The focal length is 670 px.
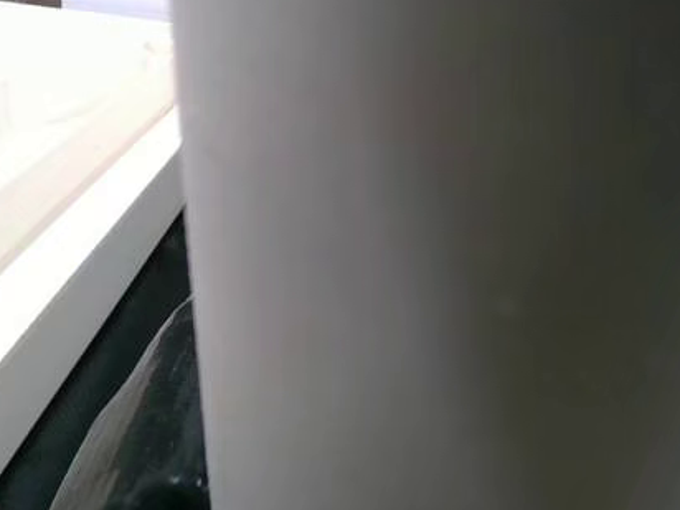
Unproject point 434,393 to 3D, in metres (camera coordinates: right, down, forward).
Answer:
(0.008, 0.012, 0.059)

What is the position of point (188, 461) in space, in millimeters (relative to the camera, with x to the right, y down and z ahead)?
(-14, 20, 65)

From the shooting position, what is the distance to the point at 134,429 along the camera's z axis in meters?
0.066

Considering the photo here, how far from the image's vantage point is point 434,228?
5.4cm

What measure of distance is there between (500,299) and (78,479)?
4.4cm

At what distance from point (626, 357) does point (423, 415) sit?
0.018m

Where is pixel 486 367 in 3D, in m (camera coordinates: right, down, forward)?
(0.012, 0.009, 0.057)

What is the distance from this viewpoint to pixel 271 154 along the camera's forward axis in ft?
0.191

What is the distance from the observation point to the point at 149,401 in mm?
69

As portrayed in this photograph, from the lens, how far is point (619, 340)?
55mm

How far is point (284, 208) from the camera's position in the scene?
0.195 ft

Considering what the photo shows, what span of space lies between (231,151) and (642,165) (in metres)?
0.034

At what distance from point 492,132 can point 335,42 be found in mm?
14

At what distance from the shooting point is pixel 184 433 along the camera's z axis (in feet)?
0.218

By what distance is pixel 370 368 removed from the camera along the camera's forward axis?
6.0 centimetres

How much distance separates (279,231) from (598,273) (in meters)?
0.027

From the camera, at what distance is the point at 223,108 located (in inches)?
2.38

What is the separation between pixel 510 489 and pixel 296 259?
2.8cm
